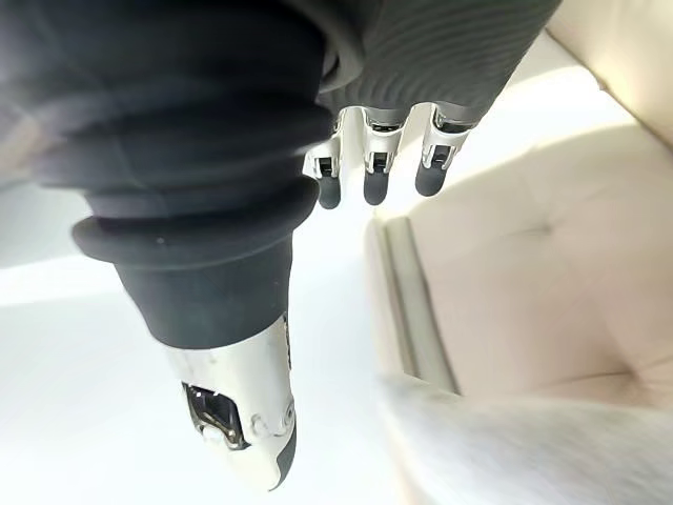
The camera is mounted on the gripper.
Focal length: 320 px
What's the depth to the point at column 391, row 69? Roughly is fine. Tell me briefly.
It's roughly 6 cm from the lens.
distance from camera to the point at column 544, row 435? Roughly is fine. Tell me briefly.
It's roughly 13 cm from the lens.
Tell me the distance from the camera to the point at column 284, row 300. Roughly is fine. Tell me briefly.
Close to 8 cm.
How far does the point at column 185, row 343 lie from the point of view of this shot? Roughly is fine. Tell me briefly.
The depth is 7 cm.
